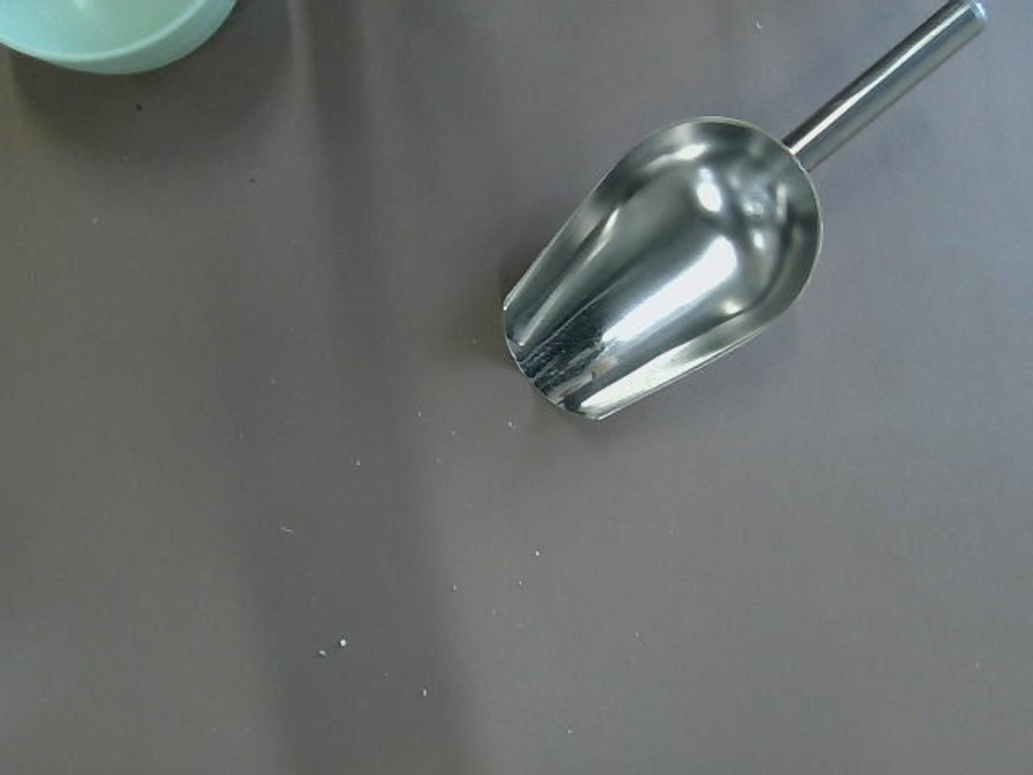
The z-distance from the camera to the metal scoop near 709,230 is 330 mm.
